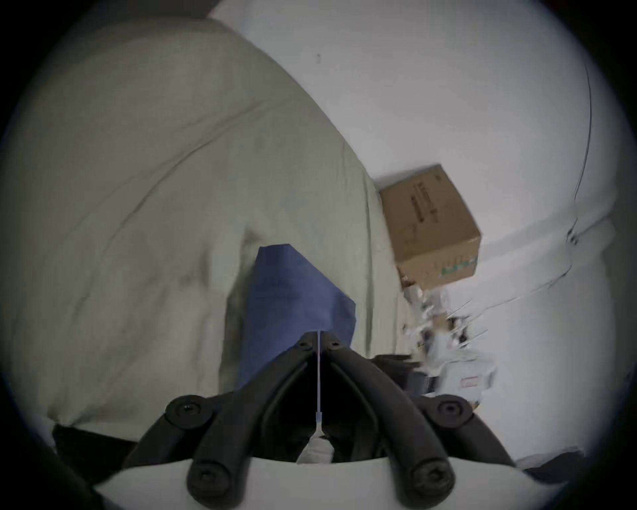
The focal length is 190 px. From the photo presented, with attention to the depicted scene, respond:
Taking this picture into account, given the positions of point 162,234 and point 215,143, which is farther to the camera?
point 215,143

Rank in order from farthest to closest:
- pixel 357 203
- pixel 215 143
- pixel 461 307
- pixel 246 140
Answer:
pixel 461 307, pixel 357 203, pixel 246 140, pixel 215 143

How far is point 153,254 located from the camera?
11.8cm

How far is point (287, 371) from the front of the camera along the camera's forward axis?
0.070 m

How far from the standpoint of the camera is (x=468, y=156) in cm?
89.0

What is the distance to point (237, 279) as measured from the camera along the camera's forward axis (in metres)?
0.185

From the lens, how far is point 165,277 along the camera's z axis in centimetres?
12.2

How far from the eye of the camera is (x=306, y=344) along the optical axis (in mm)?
93

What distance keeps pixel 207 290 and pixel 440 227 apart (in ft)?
3.531

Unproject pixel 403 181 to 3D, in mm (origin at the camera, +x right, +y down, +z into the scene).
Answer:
(593, -520, 1176)

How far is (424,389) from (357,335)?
0.638 feet

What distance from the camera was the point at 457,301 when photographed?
2.096 meters

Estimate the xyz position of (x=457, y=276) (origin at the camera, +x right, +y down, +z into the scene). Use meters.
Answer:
(0.911, 0.135, 1.025)

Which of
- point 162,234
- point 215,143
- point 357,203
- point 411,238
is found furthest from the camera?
point 411,238

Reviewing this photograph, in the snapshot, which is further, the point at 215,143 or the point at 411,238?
the point at 411,238

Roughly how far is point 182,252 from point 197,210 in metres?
0.048

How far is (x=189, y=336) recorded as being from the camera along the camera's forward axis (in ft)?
0.410

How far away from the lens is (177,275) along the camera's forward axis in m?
0.132

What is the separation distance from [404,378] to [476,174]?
5.011ft

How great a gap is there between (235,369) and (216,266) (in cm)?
10.3

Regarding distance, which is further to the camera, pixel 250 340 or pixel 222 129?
pixel 222 129

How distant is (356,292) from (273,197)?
10.54 inches

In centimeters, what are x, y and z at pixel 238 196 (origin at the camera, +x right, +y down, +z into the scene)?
(-9.9, -7.4, 21.4)
